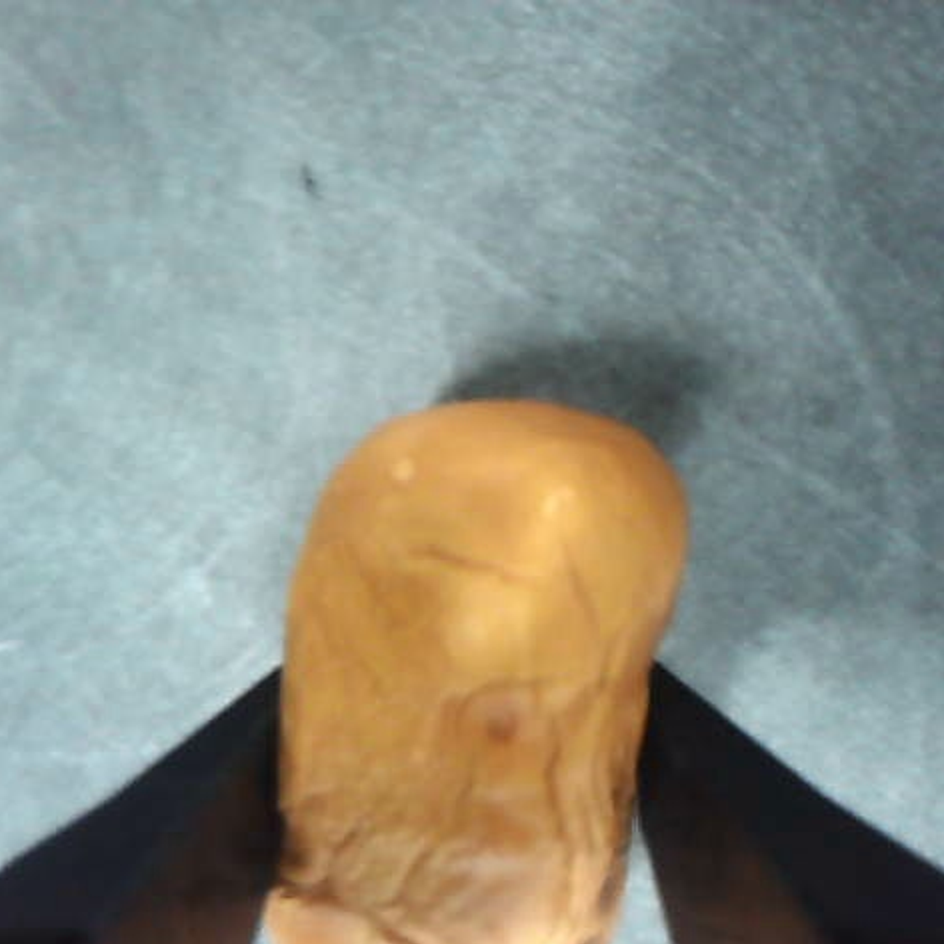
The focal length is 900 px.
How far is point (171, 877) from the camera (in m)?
0.079
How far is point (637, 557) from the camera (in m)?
0.096
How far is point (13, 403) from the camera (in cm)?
14.7
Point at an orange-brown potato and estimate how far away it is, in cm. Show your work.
Pixel: (487, 581)
Edges: (284, 669), (644, 699)
Size in the image = √((644 − 284)² + (699 − 669)²) = 361 px
Physical size ≈ 4.0 cm
Distance from the camera = focal length × physical size / size in the image = 900 × 4.0 / 361 = 10.0 cm
